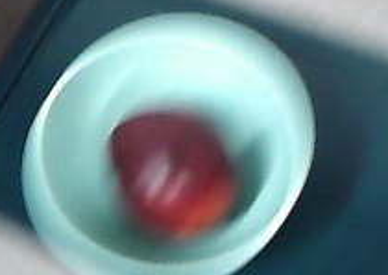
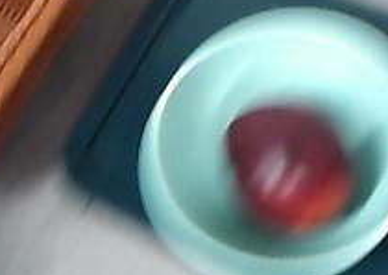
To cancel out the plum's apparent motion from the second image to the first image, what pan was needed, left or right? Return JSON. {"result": "left"}
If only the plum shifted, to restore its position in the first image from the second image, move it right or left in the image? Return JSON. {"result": "left"}
